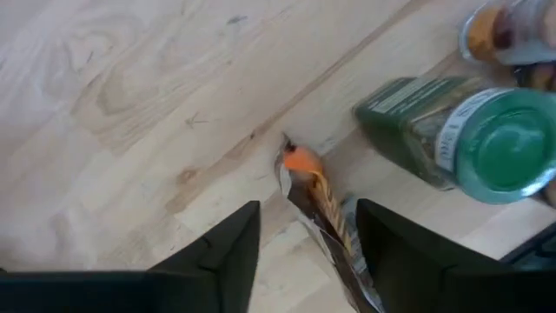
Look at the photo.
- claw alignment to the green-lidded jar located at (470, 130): 5.9 cm to the right, then 3.1 cm up.
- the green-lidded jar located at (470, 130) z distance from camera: 10.1 cm.
